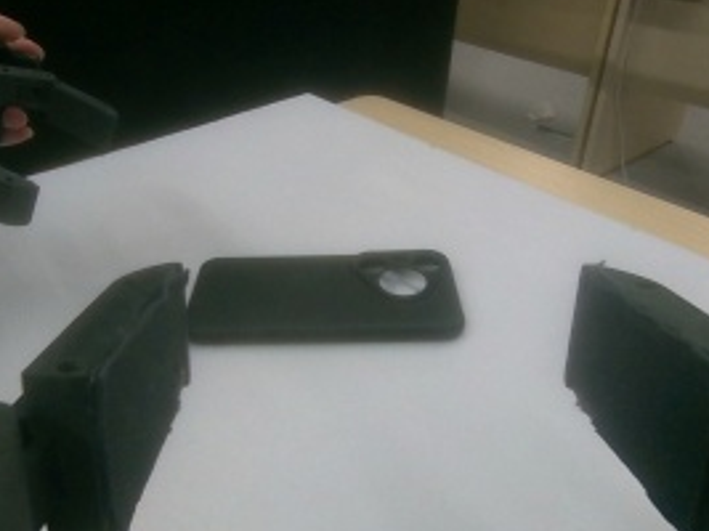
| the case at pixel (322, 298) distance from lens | 353 mm. |
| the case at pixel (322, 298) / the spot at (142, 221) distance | 181 mm. |
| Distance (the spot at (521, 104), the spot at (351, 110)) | 1902 mm. |
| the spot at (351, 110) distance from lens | 672 mm. |
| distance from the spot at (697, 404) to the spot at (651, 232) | 442 mm. |
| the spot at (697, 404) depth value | 74 mm. |
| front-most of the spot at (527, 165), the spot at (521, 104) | The spot at (527, 165). |
